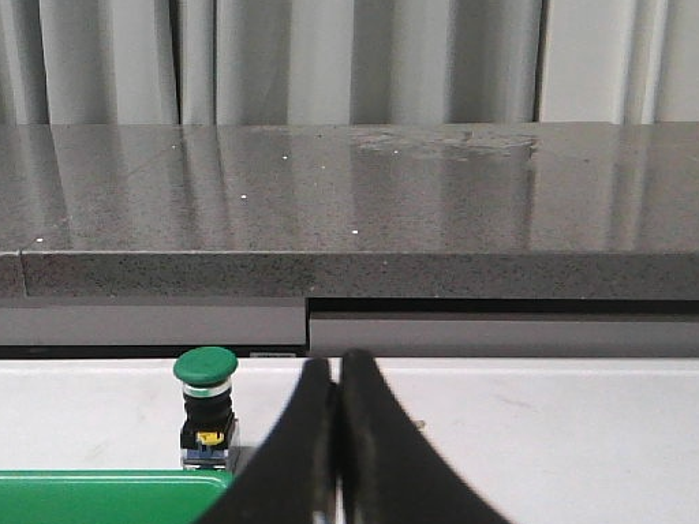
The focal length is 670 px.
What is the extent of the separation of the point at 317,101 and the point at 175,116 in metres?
0.240

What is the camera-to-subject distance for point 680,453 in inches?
18.09

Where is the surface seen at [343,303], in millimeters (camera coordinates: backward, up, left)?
(-563, -35, 5)

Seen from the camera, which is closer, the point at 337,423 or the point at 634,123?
the point at 337,423

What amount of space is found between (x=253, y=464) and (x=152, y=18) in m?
1.075

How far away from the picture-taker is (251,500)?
0.241 ft

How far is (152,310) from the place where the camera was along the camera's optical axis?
55.6cm

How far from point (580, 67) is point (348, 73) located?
354mm

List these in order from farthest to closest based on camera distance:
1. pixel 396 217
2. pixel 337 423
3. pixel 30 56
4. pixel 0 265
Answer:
pixel 30 56
pixel 396 217
pixel 0 265
pixel 337 423

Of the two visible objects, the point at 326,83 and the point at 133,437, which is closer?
the point at 133,437

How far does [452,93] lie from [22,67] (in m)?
0.693

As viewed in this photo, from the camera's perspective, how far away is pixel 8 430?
47.7 cm

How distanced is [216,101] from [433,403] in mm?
741

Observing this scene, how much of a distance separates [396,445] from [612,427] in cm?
44.7

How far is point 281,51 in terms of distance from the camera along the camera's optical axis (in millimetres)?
1063

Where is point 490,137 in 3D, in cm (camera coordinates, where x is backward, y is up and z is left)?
(-96.8, 18.0, -20.4)

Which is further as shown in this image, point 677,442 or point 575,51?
point 575,51

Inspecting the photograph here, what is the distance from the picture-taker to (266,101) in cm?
109.9

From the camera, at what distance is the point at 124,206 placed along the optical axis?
25.55 inches

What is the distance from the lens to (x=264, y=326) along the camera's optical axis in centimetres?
56.4

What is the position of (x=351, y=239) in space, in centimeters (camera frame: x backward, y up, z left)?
(-55.9, 1.9, -0.2)

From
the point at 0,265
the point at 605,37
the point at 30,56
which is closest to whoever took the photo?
the point at 0,265

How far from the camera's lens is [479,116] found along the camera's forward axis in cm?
107.5
